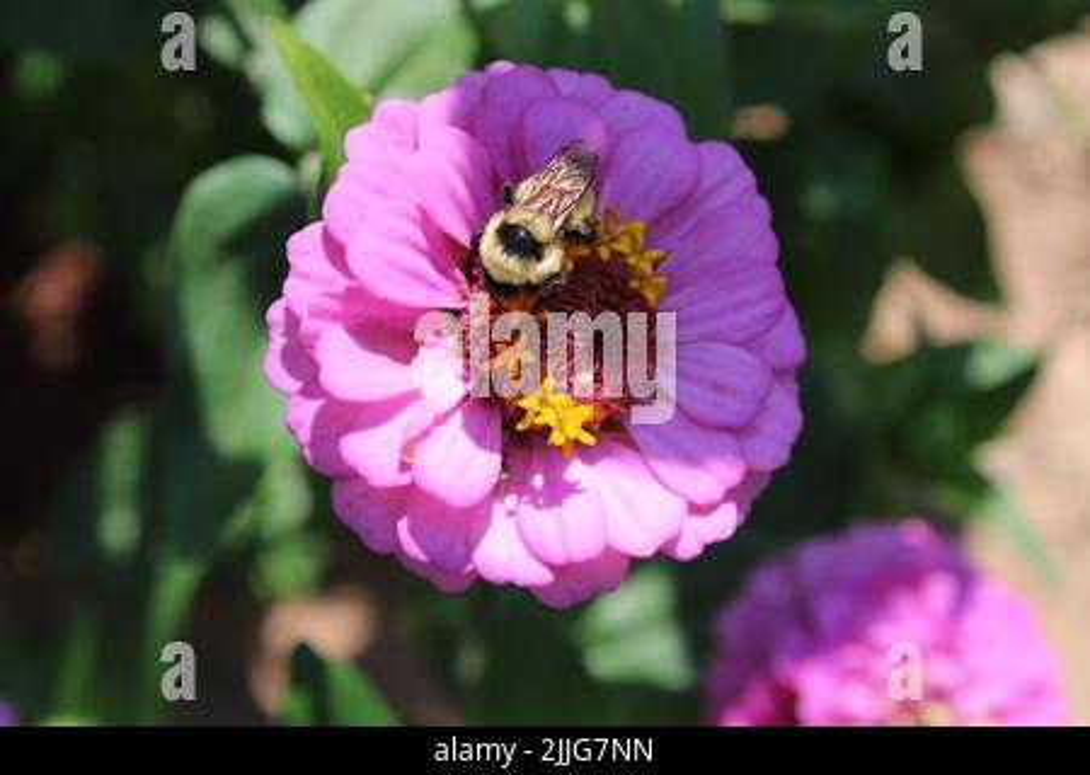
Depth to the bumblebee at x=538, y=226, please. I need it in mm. Measured from the camera, the bumblebee at x=538, y=226 is 256 millimetres away.
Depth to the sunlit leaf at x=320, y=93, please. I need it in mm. Measured from the camera, the sunlit leaf at x=320, y=93 is 261 millimetres away.
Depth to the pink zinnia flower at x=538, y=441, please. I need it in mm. Measured from the camera, the pink zinnia flower at x=538, y=441 is 263 millimetres away.
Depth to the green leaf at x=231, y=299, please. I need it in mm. Measured from the camera, the green leaf at x=231, y=299 is 298 millimetres away.
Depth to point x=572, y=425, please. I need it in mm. Measured from the camera, point x=572, y=425 is 259 millimetres away.
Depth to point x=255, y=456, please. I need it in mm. Measured from the camera, point x=255, y=456 is 296 millimetres away.
